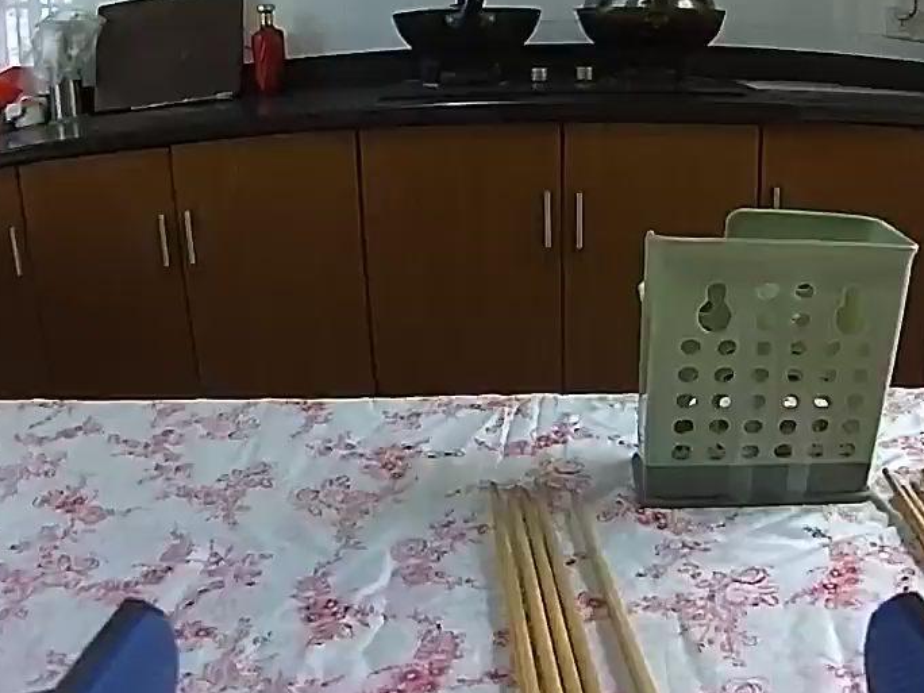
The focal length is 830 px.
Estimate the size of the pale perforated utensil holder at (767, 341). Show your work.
Real span ≈ 15.5 cm
Edge pixels: (766, 503), (783, 211)
Span in the image = √((783 − 766)² + (503 − 211)²) = 292 px
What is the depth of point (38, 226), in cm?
151.9
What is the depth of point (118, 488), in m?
0.438
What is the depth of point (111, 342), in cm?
161.3
